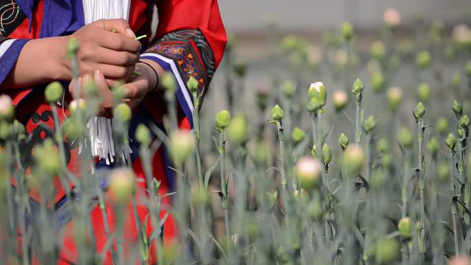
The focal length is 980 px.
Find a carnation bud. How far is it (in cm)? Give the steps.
Location: (308, 172)
Endpoints: (307, 190), (309, 157)
Size in the image = √((309 - 307)² + (190 - 157)²) = 33 px
Actual size ≈ 3.6 cm
Depth = focal length · actual size / size in the image = 980 · 3.6 / 33 = 106.9 cm
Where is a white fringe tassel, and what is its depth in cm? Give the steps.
Location: (105, 140)
Endpoints: (93, 118), (123, 160)
Size in the image = √((123 - 93)² + (160 - 118)²) = 52 px
Actual size ≈ 7.8 cm
Depth = focal length · actual size / size in the image = 980 · 7.8 / 52 = 147.0 cm
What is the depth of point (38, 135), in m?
1.444
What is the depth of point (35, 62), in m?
1.390
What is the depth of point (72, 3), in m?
1.492
